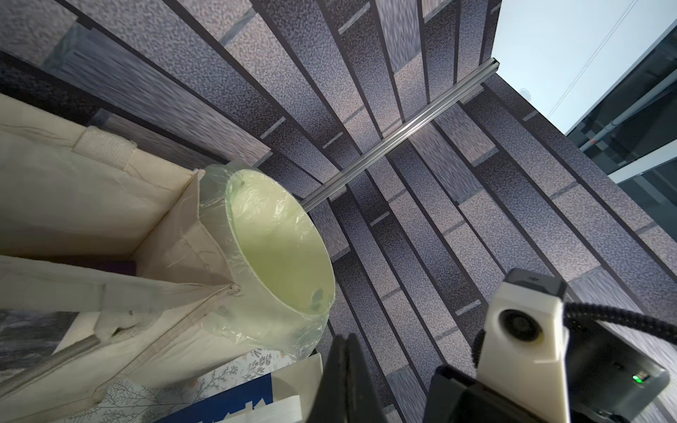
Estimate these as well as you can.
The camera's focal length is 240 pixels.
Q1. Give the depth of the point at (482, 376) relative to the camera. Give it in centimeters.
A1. 15.6 centimeters

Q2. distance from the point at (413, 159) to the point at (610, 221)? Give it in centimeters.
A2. 49.3 centimeters

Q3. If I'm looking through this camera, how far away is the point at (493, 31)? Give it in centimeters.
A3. 64.9 centimeters

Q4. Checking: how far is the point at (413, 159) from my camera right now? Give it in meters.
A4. 0.775 meters

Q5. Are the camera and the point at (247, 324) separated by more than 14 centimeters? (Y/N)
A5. Y

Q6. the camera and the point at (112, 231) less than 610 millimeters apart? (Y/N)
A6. Y

